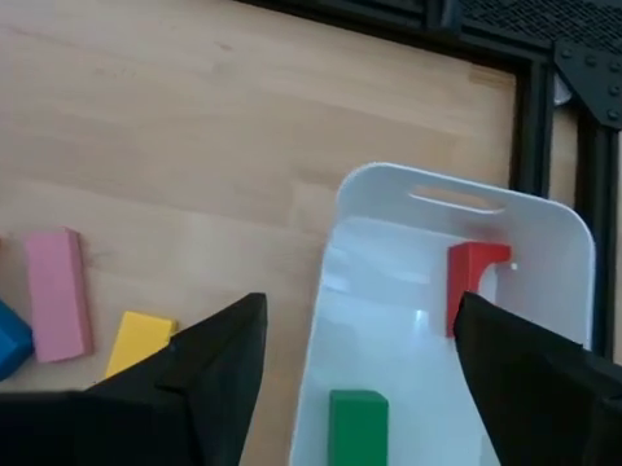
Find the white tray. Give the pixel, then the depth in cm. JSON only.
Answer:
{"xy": [395, 311], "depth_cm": 27.6}

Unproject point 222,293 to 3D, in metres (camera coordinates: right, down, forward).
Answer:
(-0.056, 0.038, 0.267)

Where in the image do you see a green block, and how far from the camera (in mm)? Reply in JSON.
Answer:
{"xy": [358, 421], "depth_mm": 230}

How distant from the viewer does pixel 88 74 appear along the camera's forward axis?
0.28 m

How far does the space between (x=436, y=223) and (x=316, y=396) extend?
134mm

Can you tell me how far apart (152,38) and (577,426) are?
321 millimetres

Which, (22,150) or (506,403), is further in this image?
(22,150)

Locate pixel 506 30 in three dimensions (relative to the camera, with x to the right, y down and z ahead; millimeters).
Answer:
(146, -152, 305)

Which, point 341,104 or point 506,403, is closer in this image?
point 506,403

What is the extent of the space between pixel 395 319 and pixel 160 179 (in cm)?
18.0

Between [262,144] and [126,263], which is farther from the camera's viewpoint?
[262,144]

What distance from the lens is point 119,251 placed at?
264 mm

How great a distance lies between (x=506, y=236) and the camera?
0.26 meters

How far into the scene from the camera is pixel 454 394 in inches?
10.63

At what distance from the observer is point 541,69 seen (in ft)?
1.01

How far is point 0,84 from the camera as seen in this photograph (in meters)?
0.27

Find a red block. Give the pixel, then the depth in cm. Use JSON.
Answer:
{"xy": [474, 278], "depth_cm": 25.5}

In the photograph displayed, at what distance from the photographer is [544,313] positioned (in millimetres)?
237

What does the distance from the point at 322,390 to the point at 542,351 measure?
209 millimetres

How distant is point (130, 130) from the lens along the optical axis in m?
0.28
